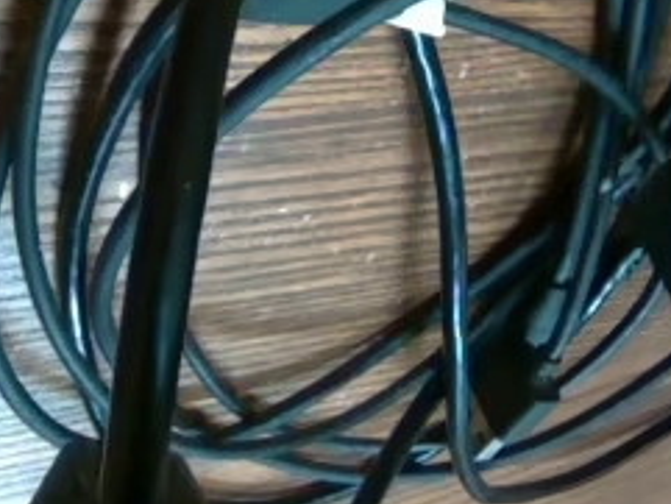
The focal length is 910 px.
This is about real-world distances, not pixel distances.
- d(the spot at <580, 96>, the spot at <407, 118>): 40 millimetres
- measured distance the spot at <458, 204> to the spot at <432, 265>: 24 millimetres
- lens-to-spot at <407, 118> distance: 169 millimetres
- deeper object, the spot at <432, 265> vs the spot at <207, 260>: The spot at <432, 265>
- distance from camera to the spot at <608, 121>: 189 millimetres
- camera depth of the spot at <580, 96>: 188 millimetres
